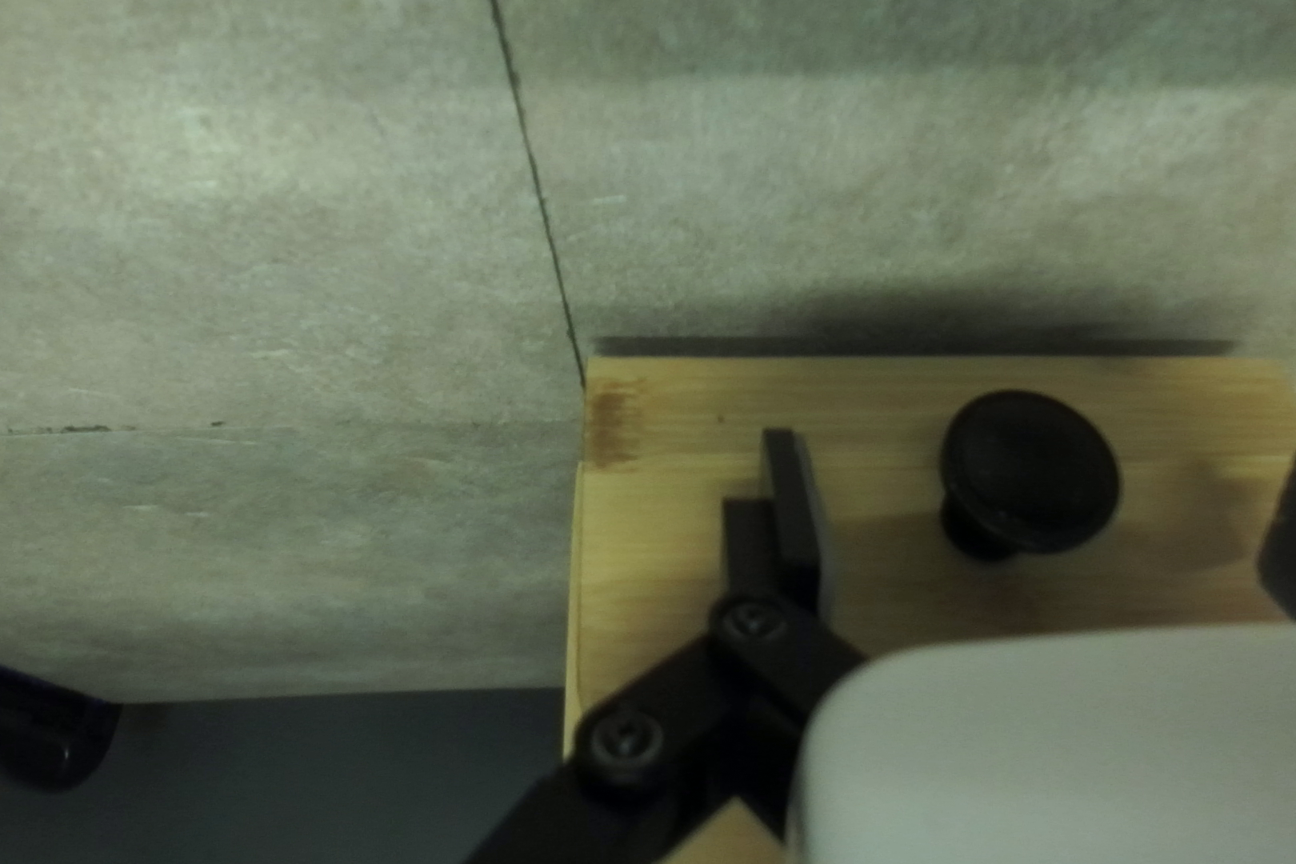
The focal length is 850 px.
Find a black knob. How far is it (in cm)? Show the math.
Position in the image: (1026, 460)
Opposite edges: (941, 476), (1118, 473)
Span in the image = sqrt((1118 - 941)**2 + (476 - 473)**2) = 177 px
Actual span ~ 3.3 cm
Distance from the camera = focal length * actual span / span in the image = 850 * 3.3 / 177 = 15.8 cm
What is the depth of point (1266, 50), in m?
0.130
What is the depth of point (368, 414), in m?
0.213
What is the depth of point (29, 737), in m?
0.423
